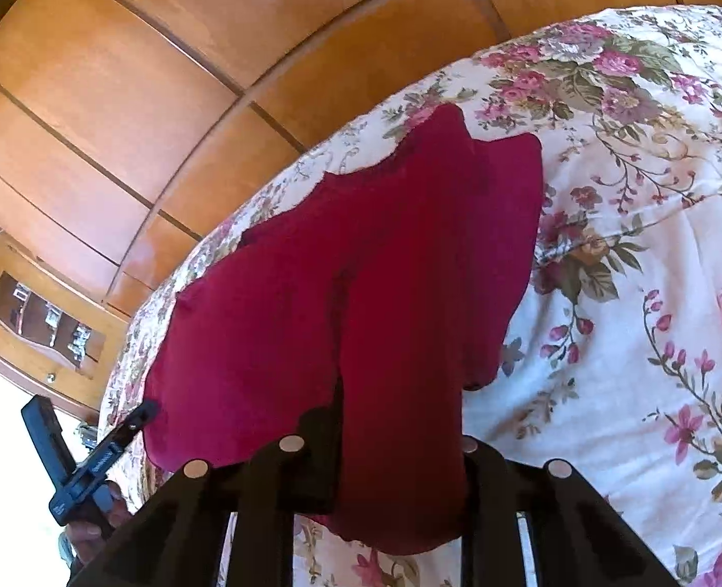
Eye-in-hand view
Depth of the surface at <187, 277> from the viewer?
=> 48.1 cm.
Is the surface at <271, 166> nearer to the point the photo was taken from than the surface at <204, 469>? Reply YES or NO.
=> NO.
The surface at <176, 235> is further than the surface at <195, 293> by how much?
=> 35.5 cm.
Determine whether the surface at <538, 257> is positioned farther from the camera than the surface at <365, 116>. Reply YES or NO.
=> NO.
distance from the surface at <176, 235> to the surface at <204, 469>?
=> 77.7 cm.
